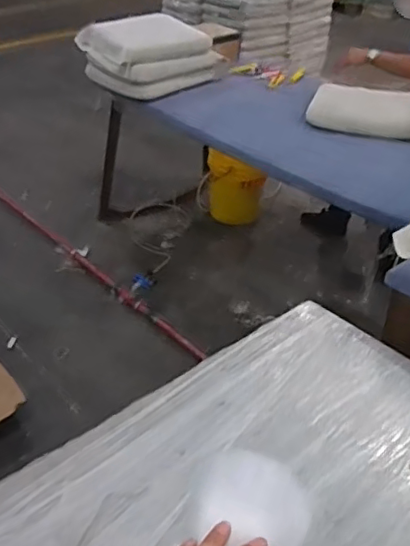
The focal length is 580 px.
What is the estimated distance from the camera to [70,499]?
985 millimetres

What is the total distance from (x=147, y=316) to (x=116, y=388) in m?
0.419

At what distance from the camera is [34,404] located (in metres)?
1.951

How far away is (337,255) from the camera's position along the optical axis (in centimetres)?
292.7

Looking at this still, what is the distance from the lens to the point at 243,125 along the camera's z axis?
2.187m

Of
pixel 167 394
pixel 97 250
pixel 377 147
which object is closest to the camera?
pixel 167 394

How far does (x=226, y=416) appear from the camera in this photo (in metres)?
1.175

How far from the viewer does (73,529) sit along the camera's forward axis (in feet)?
3.092

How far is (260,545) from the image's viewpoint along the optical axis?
53.4 centimetres

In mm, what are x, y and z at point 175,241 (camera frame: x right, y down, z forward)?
(-153, -147, 2874)

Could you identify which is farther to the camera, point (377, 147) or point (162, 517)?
point (377, 147)

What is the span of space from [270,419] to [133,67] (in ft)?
5.265

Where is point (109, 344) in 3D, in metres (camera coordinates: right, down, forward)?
(-0.385, 0.289, 2.270)

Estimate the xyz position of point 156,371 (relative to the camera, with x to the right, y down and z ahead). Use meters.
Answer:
(-0.189, 0.382, 2.187)

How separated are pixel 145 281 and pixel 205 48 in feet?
3.222

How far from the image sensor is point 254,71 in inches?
103.25

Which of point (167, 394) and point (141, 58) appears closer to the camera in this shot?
point (167, 394)

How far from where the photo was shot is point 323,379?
4.211 feet

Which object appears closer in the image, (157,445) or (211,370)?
(157,445)

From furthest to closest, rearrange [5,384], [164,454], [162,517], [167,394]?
[5,384] > [167,394] > [164,454] > [162,517]

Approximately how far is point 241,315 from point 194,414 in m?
1.315

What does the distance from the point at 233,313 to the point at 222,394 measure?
4.231 ft

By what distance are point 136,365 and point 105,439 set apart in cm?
109.0
